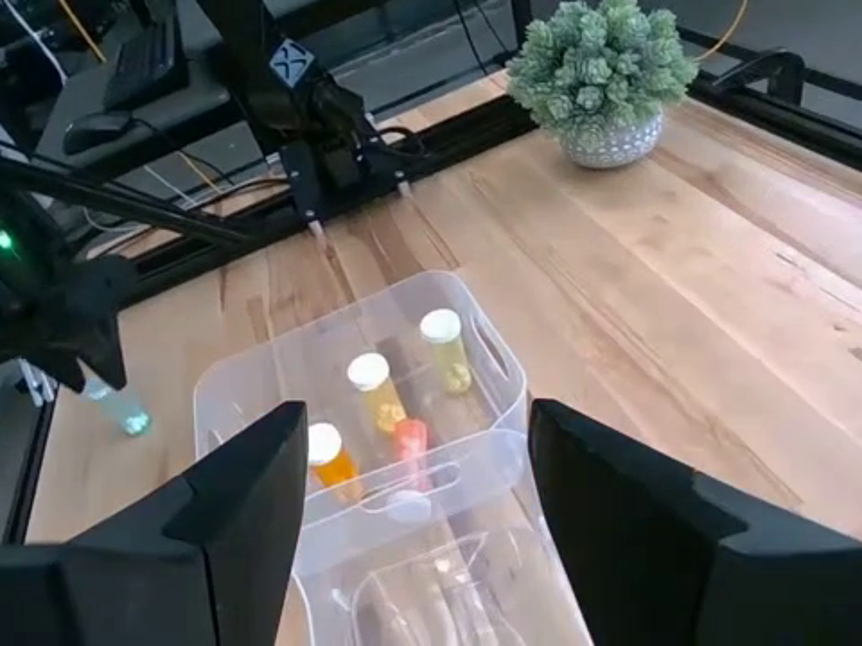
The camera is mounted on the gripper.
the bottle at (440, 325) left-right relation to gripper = Right.
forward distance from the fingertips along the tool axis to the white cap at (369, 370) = 24.4 cm.
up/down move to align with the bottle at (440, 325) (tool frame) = 8.2 cm down.
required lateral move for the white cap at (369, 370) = Left.
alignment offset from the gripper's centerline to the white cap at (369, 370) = 1.2 cm left, 10.5 cm down.
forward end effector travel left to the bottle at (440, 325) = 26.4 cm.
